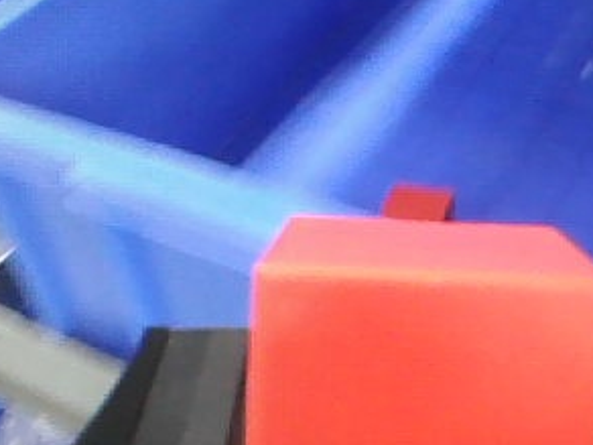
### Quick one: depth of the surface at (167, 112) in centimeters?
roughly 59.2 centimeters

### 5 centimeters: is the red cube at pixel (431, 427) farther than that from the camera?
yes

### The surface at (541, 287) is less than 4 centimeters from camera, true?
no

